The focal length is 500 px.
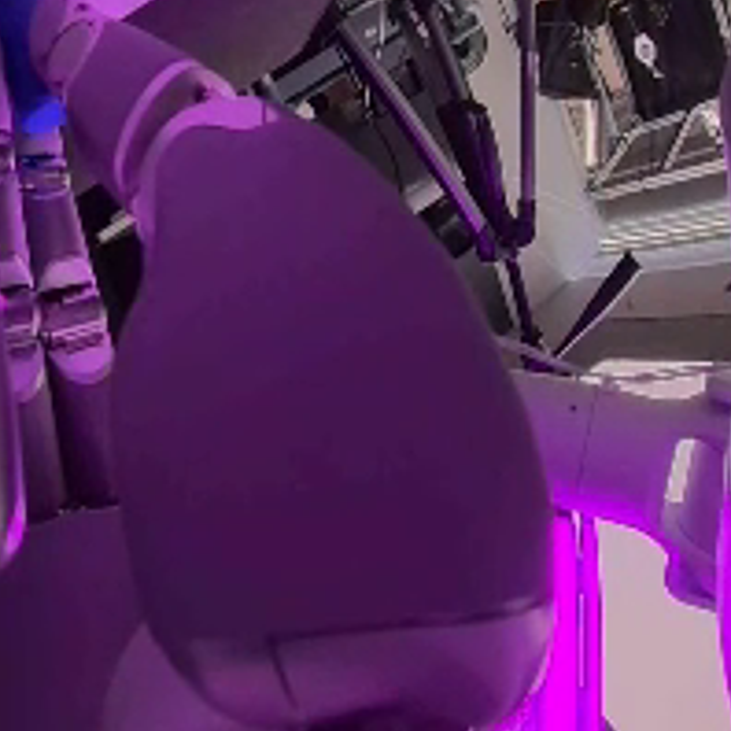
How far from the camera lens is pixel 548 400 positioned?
18.14 inches

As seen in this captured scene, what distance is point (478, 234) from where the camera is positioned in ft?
2.294

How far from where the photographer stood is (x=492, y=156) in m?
0.661

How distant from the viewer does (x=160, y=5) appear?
202mm
